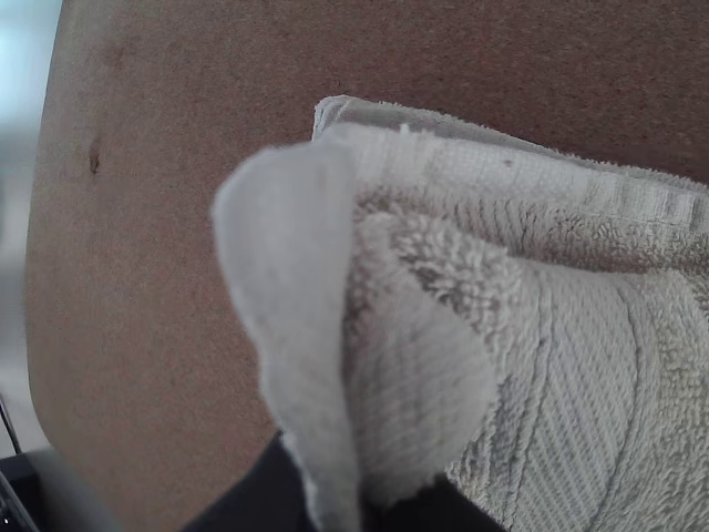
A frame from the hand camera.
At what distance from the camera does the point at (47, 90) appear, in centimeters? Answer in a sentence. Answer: Relative to the camera, the point at (47, 90) sits at a depth of 40.3 centimeters.
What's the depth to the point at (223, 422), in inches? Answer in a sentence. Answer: Looking through the camera, the point at (223, 422) is about 11.4 inches away.
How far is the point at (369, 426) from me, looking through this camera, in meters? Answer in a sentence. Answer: Along the camera's viewing axis, the point at (369, 426) is 0.083 meters out.
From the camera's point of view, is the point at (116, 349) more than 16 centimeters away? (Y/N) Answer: Y.
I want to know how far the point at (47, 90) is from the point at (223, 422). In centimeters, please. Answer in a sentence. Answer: A string stretched from the point at (47, 90) to the point at (223, 422) would measure 31.0 centimeters.
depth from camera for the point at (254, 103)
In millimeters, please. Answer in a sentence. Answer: The point at (254, 103) is at a depth of 254 millimeters.
